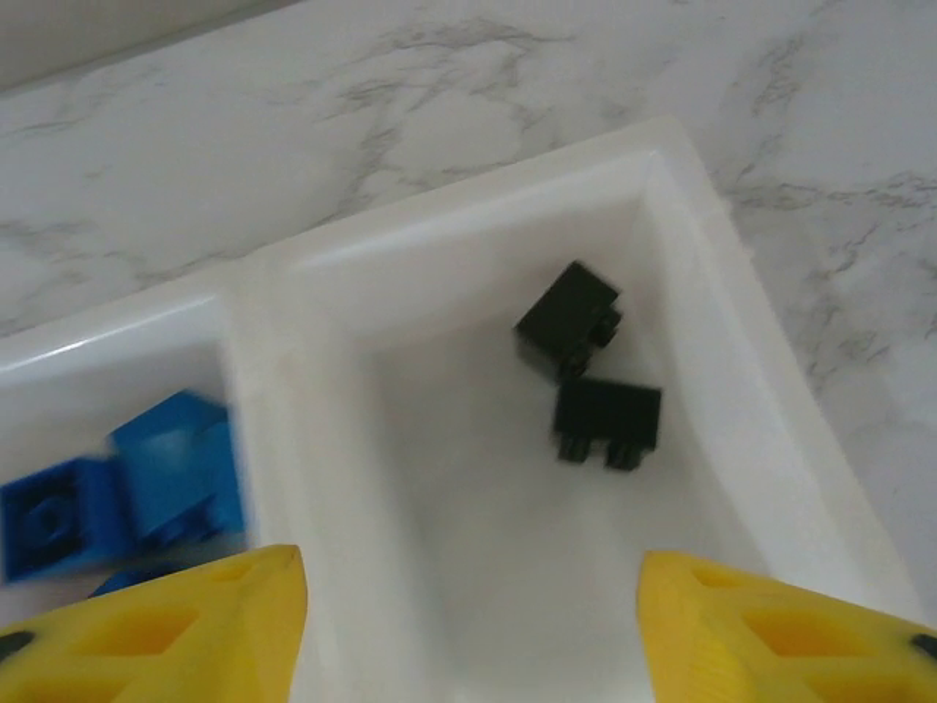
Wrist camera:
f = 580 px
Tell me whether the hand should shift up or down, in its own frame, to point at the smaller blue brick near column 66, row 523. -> Down.
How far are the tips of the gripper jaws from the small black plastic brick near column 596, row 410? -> 0.092 metres.
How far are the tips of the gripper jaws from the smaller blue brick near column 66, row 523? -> 0.153 metres.
